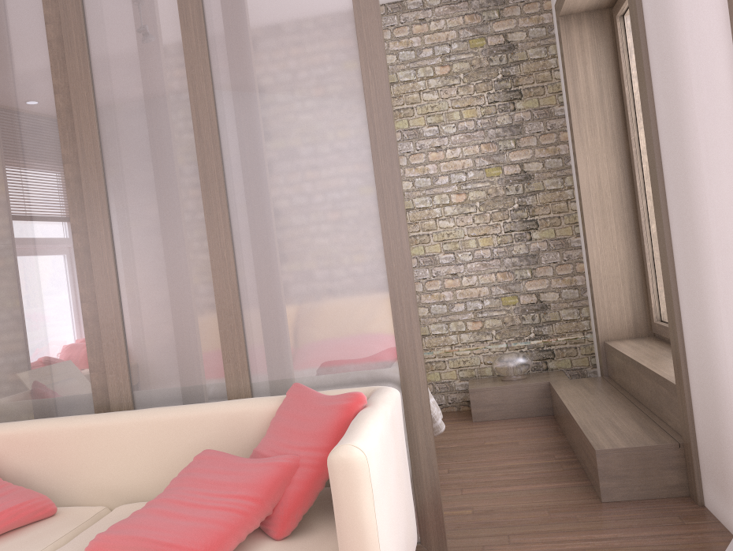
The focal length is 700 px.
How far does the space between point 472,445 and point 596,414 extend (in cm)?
88

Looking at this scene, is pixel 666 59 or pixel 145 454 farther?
pixel 666 59

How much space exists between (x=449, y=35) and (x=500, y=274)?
189 cm

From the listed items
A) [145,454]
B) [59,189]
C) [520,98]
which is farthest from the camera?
[520,98]

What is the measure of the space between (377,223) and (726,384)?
1395 millimetres

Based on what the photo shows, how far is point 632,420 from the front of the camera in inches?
142

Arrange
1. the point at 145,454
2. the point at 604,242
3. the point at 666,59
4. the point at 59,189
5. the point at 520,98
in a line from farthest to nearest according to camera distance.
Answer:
1. the point at 520,98
2. the point at 604,242
3. the point at 59,189
4. the point at 666,59
5. the point at 145,454

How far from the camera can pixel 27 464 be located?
2.65 m

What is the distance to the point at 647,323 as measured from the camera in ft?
15.9

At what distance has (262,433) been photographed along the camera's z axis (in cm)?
252

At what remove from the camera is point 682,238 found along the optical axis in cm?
285

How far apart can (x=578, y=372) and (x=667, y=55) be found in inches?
122

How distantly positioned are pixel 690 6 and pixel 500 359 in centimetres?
312

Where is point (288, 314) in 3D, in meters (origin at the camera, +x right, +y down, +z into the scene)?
(-0.31, 0.15, 2.76)

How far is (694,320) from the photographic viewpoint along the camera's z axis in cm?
282

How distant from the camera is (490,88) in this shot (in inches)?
213

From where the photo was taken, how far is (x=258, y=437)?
2.52 meters

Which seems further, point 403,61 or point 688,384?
point 403,61

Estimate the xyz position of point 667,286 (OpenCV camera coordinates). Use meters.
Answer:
(1.30, 0.05, 3.06)

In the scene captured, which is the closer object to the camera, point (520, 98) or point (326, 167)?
point (326, 167)

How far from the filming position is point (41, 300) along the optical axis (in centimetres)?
301

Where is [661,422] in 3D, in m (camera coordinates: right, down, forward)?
(1.47, 0.73, 3.50)

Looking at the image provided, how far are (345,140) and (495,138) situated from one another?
9.66ft
